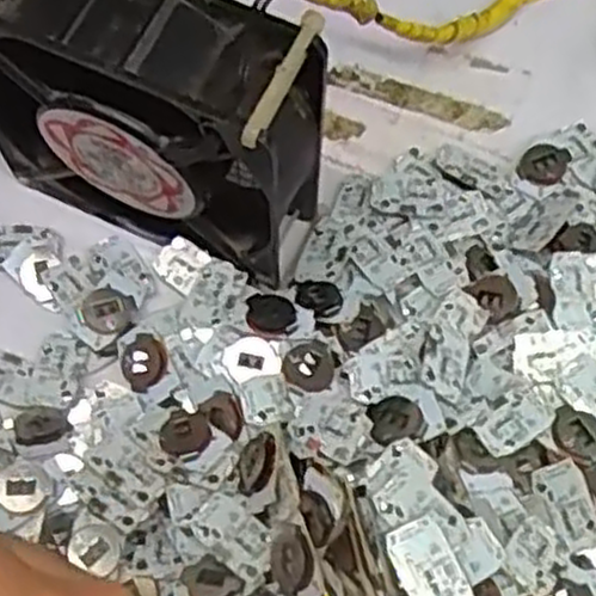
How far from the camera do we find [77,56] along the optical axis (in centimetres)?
25.8

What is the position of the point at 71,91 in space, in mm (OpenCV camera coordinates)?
(-72, -65, 288)

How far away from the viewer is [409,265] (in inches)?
13.88

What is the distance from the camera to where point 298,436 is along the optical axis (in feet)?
1.007

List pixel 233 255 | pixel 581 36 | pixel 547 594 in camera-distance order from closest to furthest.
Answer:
pixel 547 594, pixel 233 255, pixel 581 36

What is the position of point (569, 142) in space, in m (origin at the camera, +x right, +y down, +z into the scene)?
(0.110, -0.063, 0.378)

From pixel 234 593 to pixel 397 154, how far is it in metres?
0.187

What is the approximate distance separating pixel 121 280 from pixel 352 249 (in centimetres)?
9.1

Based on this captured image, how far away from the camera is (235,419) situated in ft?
1.050

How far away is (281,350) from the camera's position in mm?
324

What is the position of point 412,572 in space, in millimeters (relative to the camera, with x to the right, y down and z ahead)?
(34, 83, 279)

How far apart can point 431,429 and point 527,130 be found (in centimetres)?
15.0

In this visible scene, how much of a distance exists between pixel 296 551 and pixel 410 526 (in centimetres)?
3.6

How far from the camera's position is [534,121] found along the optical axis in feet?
1.264

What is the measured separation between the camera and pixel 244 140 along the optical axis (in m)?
0.250

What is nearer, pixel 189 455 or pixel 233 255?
pixel 189 455

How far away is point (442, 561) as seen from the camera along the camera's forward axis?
0.914 ft

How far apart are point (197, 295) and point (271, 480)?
8.4cm

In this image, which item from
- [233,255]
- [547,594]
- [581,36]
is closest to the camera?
[547,594]

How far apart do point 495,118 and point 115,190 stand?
0.163 meters

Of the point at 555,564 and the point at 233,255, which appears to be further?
the point at 233,255

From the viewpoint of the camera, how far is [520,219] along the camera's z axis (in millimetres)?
361
